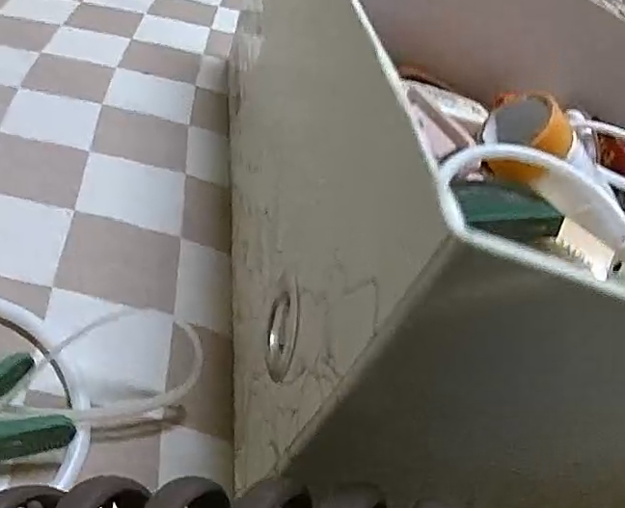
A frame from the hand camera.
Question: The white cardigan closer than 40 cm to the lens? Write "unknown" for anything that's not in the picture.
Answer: unknown

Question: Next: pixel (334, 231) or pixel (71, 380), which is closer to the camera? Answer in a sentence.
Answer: In the depth comparison of pixel (334, 231) and pixel (71, 380), the closer one is pixel (334, 231).

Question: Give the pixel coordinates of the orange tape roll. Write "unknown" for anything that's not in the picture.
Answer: (531, 128)

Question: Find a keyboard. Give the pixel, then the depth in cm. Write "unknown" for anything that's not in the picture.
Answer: unknown

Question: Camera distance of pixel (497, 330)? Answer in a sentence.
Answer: The camera sees pixel (497, 330) at a depth of 8.7 cm.

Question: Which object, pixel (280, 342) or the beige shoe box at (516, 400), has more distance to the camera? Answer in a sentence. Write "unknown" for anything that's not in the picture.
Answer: When pixel (280, 342) and the beige shoe box at (516, 400) are compared by camera distance, the farther is pixel (280, 342).

